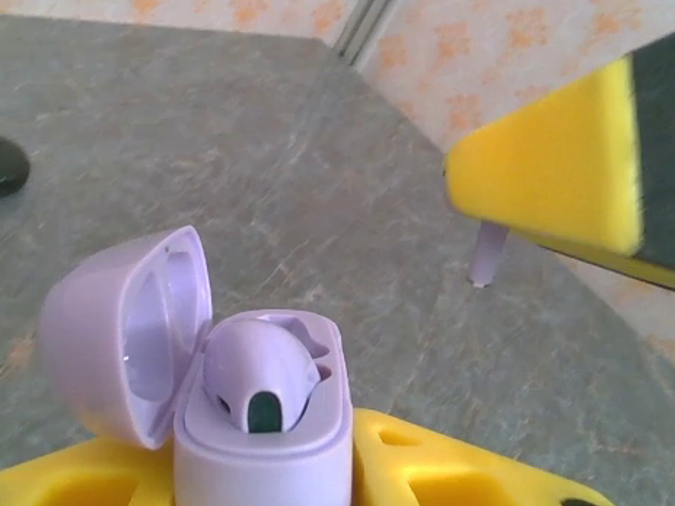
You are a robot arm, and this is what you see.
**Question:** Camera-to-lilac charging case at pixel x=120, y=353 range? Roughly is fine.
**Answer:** Depth: 57 millimetres.

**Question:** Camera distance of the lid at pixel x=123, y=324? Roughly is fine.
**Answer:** It's roughly 59 millimetres from the lens.

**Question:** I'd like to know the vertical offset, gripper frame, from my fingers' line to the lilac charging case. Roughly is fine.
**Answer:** I'd say 35 millimetres up.

